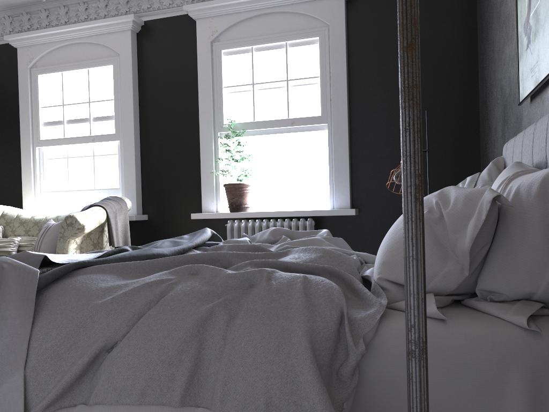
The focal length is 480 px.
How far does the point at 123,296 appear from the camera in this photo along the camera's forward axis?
1725mm

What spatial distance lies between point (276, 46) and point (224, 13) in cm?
77

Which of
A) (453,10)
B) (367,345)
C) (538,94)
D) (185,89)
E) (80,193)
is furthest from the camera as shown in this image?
(80,193)

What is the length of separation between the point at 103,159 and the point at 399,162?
3890 mm

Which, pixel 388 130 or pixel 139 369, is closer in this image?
pixel 139 369

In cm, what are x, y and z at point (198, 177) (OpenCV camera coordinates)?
(-98, -49, 608)

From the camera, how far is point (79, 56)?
646cm

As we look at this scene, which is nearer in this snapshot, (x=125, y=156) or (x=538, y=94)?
(x=538, y=94)

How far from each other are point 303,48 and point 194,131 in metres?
1.70

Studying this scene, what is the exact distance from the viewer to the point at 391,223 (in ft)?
17.7

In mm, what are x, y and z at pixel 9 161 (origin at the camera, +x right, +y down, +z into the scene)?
(-3866, -785, 6946)

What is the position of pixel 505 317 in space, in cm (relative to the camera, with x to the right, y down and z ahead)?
(68, 30, 139)

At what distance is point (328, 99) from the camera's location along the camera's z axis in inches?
215

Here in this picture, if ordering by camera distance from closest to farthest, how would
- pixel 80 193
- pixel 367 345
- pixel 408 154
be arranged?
pixel 408 154 → pixel 367 345 → pixel 80 193

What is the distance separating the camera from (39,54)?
6587 millimetres

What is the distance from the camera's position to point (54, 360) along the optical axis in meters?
1.62

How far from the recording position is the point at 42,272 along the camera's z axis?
6.68 ft

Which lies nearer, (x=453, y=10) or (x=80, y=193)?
(x=453, y=10)

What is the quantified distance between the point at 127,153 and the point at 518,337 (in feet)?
18.6

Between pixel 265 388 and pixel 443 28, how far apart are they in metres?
4.98

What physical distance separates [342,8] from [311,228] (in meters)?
2.51

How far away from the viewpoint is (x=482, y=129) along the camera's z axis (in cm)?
490

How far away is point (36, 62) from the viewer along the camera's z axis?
21.9 ft
